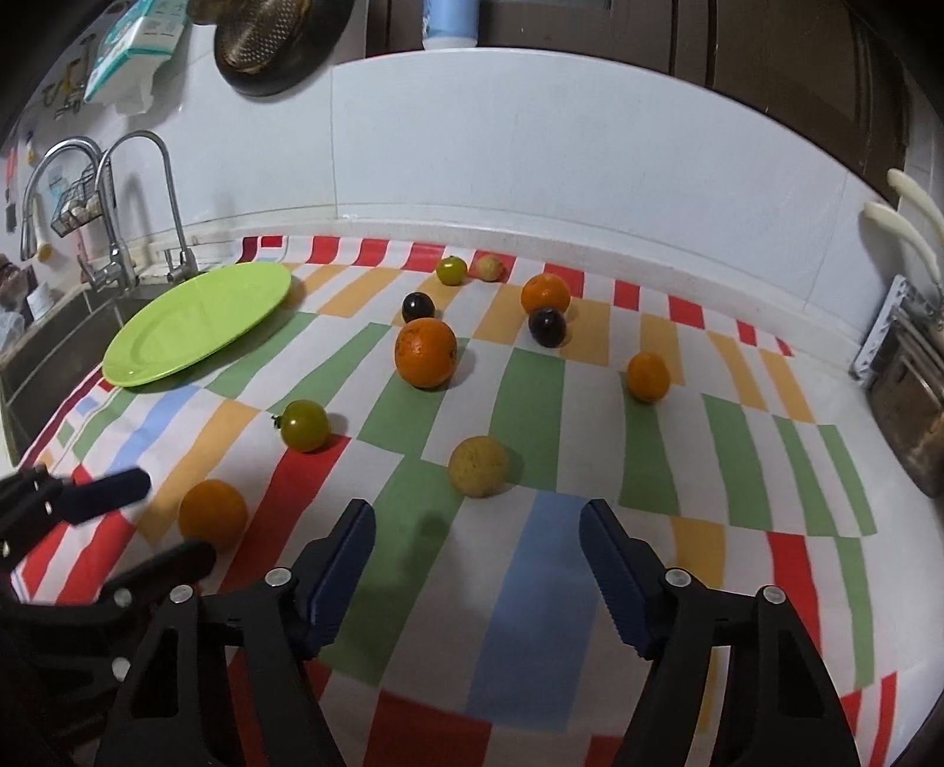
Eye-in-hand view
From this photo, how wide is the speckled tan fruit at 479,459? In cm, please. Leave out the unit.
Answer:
2.7
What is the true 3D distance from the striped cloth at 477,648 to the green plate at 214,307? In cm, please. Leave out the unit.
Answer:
38.0
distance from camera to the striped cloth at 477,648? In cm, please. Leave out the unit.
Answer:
11.7
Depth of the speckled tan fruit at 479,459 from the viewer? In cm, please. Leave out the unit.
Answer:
16.0
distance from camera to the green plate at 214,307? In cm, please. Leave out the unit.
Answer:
29.5
